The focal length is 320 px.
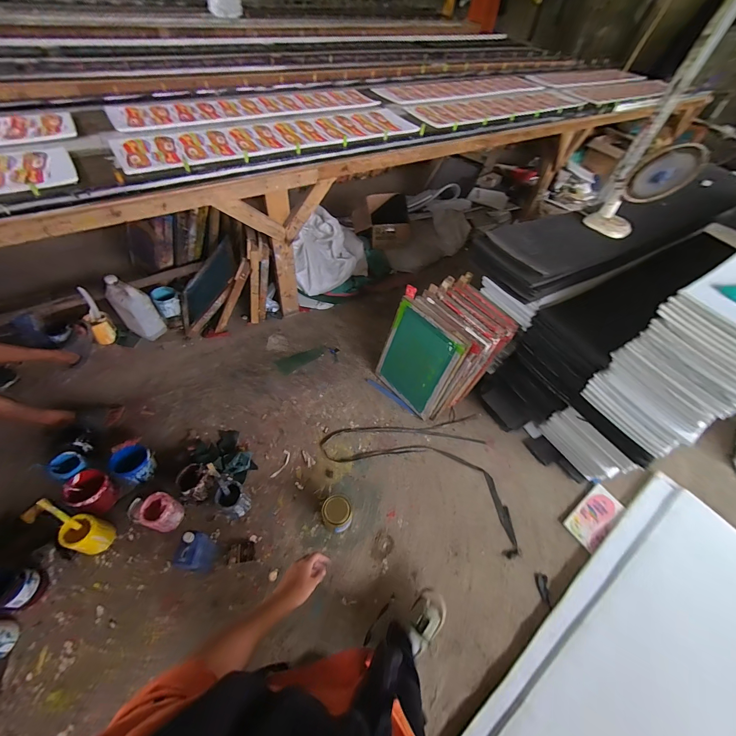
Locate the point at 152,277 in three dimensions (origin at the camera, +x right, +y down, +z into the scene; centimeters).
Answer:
(-119.2, -50.0, 178.0)

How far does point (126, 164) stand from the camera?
1.177m

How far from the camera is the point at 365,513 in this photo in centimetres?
126.6

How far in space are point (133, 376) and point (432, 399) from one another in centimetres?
141.7

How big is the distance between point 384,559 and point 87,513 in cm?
103.7

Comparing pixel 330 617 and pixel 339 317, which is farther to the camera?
pixel 339 317

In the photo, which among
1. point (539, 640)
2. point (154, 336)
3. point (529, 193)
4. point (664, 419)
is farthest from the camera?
point (529, 193)

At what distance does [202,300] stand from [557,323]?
1.691 meters

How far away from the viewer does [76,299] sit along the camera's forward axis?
5.562 ft

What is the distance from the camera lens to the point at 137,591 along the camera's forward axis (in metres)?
1.068

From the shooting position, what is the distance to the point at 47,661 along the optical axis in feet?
3.121

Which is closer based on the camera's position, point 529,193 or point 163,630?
point 163,630

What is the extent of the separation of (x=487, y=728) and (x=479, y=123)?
243.5cm

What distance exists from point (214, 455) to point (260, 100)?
1851 millimetres

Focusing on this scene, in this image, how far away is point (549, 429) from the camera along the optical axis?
1.460m

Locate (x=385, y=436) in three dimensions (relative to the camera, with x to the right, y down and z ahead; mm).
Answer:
(79, 313, 1461)

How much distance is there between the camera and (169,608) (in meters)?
1.052

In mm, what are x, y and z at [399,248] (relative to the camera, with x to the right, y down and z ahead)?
(225, -867, 2330)

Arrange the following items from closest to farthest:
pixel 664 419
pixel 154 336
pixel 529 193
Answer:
pixel 664 419, pixel 154 336, pixel 529 193

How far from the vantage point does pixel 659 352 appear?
3.058ft

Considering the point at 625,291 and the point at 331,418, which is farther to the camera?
the point at 331,418

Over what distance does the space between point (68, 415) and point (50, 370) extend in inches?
12.83

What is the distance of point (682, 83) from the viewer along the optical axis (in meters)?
1.164
